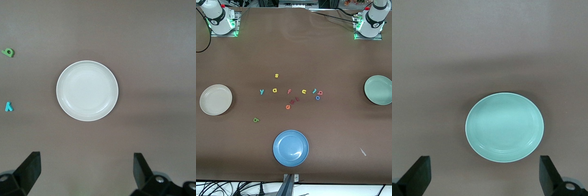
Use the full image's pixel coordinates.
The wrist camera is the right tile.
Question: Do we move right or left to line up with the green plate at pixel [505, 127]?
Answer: Right

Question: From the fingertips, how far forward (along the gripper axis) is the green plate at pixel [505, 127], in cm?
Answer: 31.7 centimetres

